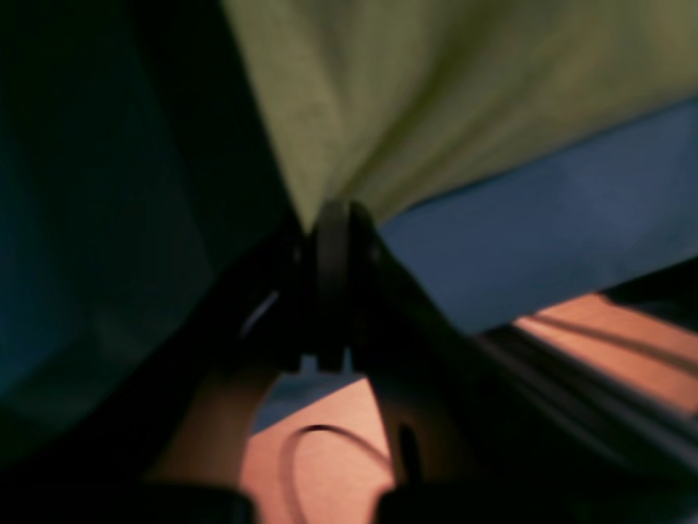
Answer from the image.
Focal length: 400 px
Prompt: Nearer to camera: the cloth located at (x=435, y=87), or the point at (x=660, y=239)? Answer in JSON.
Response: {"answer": "cloth located at (x=435, y=87)"}

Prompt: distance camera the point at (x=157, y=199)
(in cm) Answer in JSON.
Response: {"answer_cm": 11.8}

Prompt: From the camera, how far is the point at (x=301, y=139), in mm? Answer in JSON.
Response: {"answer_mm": 113}

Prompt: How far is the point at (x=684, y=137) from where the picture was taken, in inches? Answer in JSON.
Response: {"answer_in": 6.2}

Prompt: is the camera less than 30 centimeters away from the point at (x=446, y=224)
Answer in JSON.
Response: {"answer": true}

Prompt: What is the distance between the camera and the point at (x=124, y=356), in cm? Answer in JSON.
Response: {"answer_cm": 12.3}

